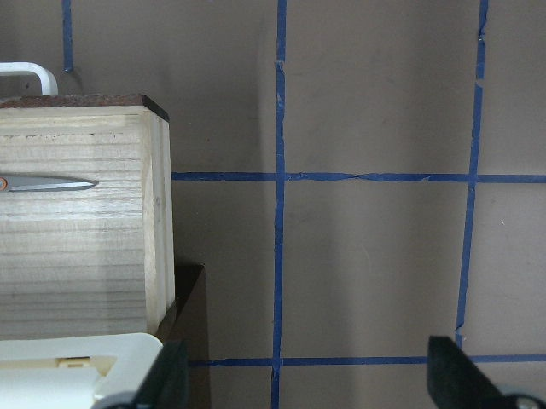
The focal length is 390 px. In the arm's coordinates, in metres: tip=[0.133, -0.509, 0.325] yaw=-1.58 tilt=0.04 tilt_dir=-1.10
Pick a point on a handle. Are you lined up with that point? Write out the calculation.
Handle: at (8, 68)
Where the gripper would land: (277, 231)
Gap right in the image ≈ -0.225 m
Gap up in the image ≈ 0.163 m
Image right, in the arm's axes = (cos(yaw), sin(yaw)) = (cos(-1.58), sin(-1.58)) = (-0.009, -1.000)
Image up, in the arm's axes = (-sin(yaw), cos(yaw)) = (1.000, -0.009)
Move = gap right × image right + gap up × image up = -0.225 × (-0.009, -1.000) + 0.163 × (1.000, -0.009) = (0.165, 0.224) m
Goal = tip + move = (0.133, -0.509) + (0.165, 0.224) = (0.298, -0.285) m
Distance to move = √(0.165² + 0.224²) = 0.278 m
Lined up (within 0.02 m)? 0.278 ≥ 0.02, so no
